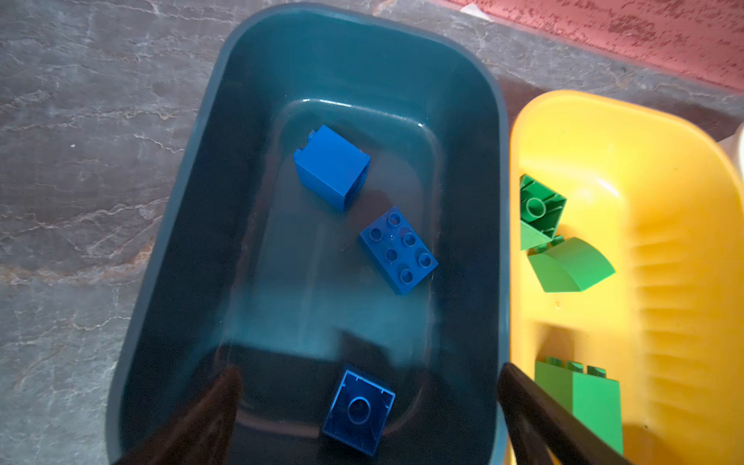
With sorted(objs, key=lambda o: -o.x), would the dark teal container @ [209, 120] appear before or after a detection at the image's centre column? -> After
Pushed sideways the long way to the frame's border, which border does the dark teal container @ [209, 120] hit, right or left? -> Right
